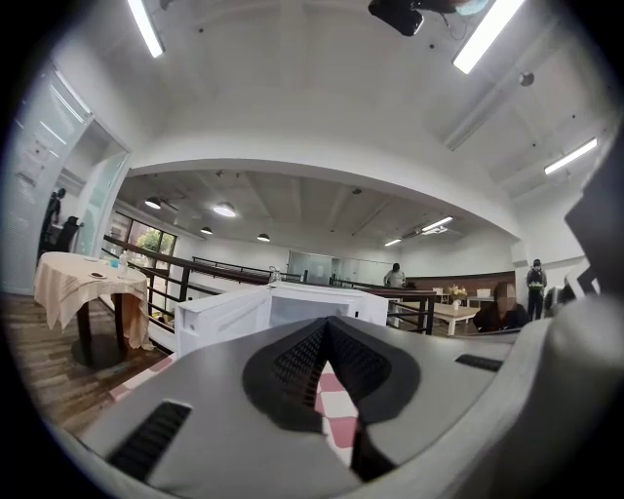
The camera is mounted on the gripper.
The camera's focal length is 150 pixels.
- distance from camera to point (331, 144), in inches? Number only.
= 58.5
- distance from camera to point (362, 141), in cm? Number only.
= 154.3
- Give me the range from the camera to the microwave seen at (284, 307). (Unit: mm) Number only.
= 545
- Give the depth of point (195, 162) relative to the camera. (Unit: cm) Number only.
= 133.6
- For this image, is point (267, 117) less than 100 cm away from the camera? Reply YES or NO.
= NO.
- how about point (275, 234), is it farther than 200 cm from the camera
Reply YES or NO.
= YES.
